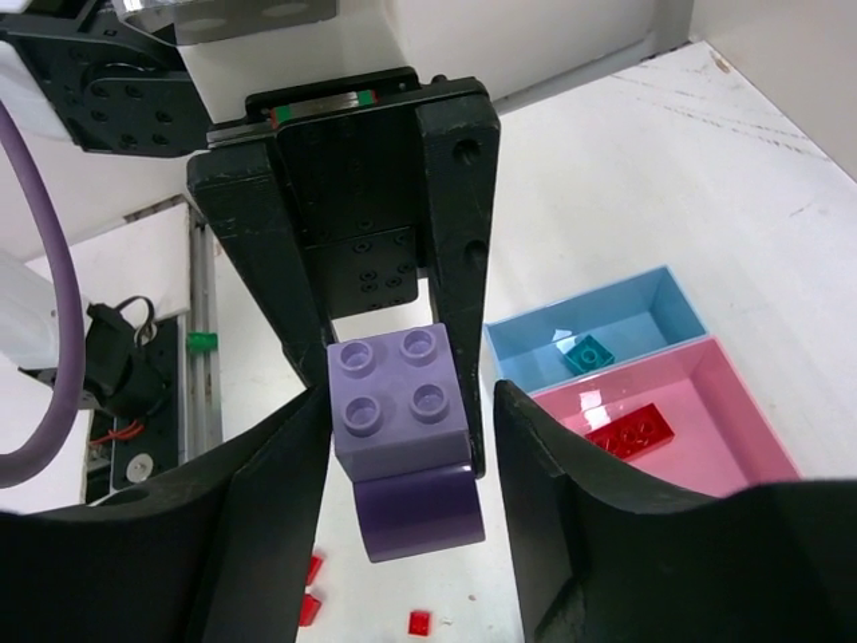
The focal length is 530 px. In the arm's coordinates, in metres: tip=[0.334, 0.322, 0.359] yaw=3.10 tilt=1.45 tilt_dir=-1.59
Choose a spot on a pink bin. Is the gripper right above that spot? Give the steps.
Pink bin: at (725, 449)
Where the gripper would land: (412, 393)
Gap right in the image ≈ 0.189 m
Gap up in the image ≈ 0.082 m (measured parallel to the ground, though from here the point appears below the landing spot)
Image right, in the arm's axes = (cos(yaw), sin(yaw)) = (cos(3.10), sin(3.10)) = (-0.999, 0.042)
Image up, in the arm's axes = (-sin(yaw), cos(yaw)) = (-0.042, -0.999)
Move = gap right × image right + gap up × image up = 0.189 × (-0.999, 0.042) + 0.082 × (-0.042, -0.999) = (-0.192, -0.074) m
New position = tip + move = (0.334, 0.322) + (-0.192, -0.074) = (0.142, 0.248) m
Distance to move = √((-0.192)² + (-0.074)²) = 0.206 m
Lined up (within 0.02 m)? 0.206 ≥ 0.02, so no
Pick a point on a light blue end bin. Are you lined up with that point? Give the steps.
Light blue end bin: at (640, 315)
Where the gripper would land: (412, 393)
Gap right in the image ≈ 0.150 m
Gap up in the image ≈ 0.216 m
Image right, in the arm's axes = (cos(yaw), sin(yaw)) = (cos(3.10), sin(3.10)) = (-0.999, 0.042)
Image up, in the arm's axes = (-sin(yaw), cos(yaw)) = (-0.042, -0.999)
Move = gap right × image right + gap up × image up = 0.150 × (-0.999, 0.042) + 0.216 × (-0.042, -0.999) = (-0.159, -0.209) m
New position = tip + move = (0.334, 0.322) + (-0.159, -0.209) = (0.175, 0.113) m
Distance to move = √((-0.159)² + (-0.209)²) = 0.263 m
Lined up (within 0.02 m)? 0.263 ≥ 0.02, so no
